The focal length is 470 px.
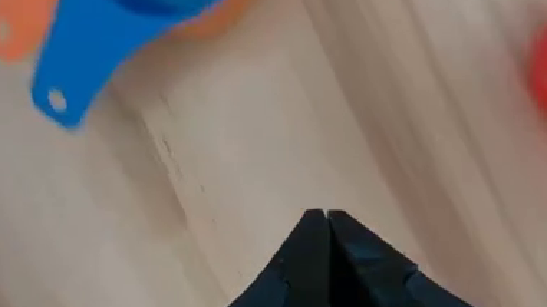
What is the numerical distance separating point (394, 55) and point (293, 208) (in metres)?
0.100

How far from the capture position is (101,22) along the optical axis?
202 mm

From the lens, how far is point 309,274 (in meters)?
0.072

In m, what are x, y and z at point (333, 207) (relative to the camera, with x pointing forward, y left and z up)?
(0.258, -0.033, -0.030)

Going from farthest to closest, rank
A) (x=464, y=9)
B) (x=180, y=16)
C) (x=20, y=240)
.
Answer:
(x=20, y=240)
(x=464, y=9)
(x=180, y=16)

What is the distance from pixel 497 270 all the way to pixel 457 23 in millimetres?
136

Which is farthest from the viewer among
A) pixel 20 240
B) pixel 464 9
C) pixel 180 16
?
pixel 20 240

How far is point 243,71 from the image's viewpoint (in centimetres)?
25.6

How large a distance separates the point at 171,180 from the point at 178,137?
2.5 cm

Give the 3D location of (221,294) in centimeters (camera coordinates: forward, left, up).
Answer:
(26.8, 3.0, -8.1)

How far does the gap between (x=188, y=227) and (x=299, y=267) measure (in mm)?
200

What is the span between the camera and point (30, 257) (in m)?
0.277

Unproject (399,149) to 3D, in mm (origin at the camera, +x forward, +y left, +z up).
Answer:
(252, -69, 2)

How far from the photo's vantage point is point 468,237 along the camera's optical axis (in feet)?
0.829

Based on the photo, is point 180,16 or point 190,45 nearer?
point 180,16

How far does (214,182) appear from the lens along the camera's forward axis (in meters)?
0.263

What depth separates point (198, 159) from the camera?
262 mm

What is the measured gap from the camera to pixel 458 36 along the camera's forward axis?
244 mm

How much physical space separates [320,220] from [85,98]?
0.522ft

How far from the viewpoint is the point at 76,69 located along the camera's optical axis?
0.211 metres

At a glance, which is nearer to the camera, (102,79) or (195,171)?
(102,79)

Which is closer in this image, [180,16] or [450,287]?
[180,16]
